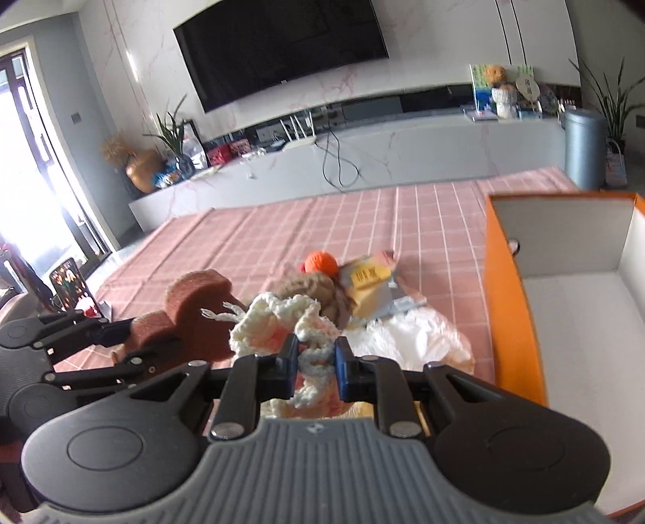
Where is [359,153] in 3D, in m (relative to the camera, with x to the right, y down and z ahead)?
(0.221, -0.629, 1.512)

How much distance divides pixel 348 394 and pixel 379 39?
1.683 m

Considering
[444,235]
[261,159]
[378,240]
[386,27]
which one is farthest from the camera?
[261,159]

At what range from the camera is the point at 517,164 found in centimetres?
126.4

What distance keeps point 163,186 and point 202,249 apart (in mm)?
1806

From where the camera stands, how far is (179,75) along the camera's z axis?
1.654 m

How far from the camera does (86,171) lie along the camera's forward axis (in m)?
1.928

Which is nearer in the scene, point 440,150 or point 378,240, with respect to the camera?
point 378,240

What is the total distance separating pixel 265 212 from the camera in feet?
2.295

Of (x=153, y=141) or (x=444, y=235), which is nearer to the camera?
(x=444, y=235)

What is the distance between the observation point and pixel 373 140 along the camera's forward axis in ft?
4.740

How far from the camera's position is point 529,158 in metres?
1.218

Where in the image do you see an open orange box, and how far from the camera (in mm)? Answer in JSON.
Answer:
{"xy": [512, 322], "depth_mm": 184}

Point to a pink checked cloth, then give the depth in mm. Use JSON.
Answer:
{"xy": [281, 225], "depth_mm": 611}

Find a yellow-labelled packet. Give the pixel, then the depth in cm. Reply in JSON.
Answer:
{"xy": [371, 277], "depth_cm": 36.0}

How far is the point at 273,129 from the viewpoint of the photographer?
1.802 meters

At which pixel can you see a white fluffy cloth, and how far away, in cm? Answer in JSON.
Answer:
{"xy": [263, 324], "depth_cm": 15.0}

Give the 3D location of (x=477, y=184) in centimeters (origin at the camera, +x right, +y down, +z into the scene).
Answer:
(31.5, -17.2, 52.3)

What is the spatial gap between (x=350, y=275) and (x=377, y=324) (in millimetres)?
102

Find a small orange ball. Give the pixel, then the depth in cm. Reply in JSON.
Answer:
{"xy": [320, 262], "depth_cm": 39.0}

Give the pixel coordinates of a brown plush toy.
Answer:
(310, 290)

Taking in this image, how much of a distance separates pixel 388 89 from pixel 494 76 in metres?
0.618

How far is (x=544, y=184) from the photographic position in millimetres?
454
